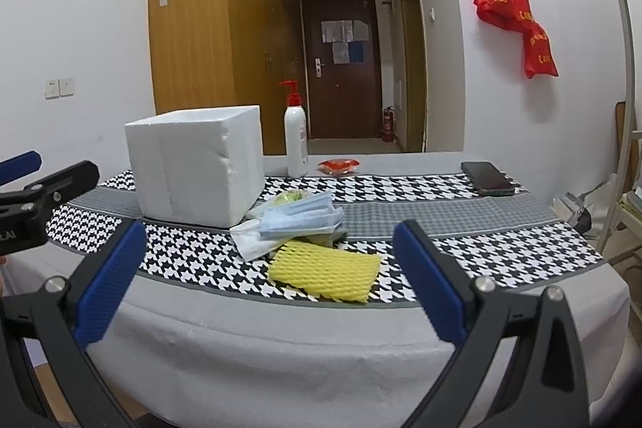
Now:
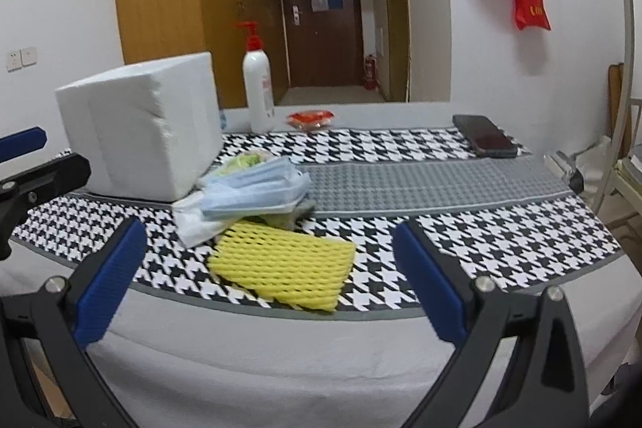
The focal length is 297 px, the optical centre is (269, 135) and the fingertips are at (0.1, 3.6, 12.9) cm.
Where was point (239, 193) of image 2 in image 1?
[291, 219]
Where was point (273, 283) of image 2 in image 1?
[321, 282]
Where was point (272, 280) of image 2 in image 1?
[319, 280]
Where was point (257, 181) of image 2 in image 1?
[306, 210]
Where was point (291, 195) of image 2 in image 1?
[332, 220]
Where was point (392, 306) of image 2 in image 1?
[409, 299]
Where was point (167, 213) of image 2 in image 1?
[223, 236]
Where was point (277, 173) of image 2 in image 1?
[322, 203]
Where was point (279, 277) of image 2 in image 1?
[324, 278]
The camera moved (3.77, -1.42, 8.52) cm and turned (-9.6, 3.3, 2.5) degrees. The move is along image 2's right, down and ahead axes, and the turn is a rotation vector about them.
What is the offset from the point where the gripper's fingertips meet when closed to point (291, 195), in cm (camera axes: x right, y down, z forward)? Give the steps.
Same point in image 1: (332, 220)
Lens distortion: too large to triangulate
Estimated depth ~ 25.6 cm
Right of the camera = (x - centre x) * depth / focal length = (291 - 269) * 25.6 / 297 = 1.9 cm
Down from the camera = (y - centre y) * depth / focal length = (195 - 135) * 25.6 / 297 = 5.2 cm
Offset = (right, down, depth) - fingertips = (1.9, 5.2, 25.6) - (0.1, 3.6, 12.9) = (1.8, 1.6, 12.7) cm
Between the fingers? no
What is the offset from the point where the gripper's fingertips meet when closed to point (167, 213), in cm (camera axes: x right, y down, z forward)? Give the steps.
Same point in image 1: (223, 236)
Lens distortion: too large to triangulate
Estimated depth ~ 33.0 cm
Right of the camera ~ -12.2 cm
Down from the camera ~ 9.3 cm
Offset = (right, down, depth) - fingertips = (-12.2, 9.3, 33.0) - (0.1, 3.6, 12.9) = (-12.3, 5.7, 20.1) cm
Between the fingers? no
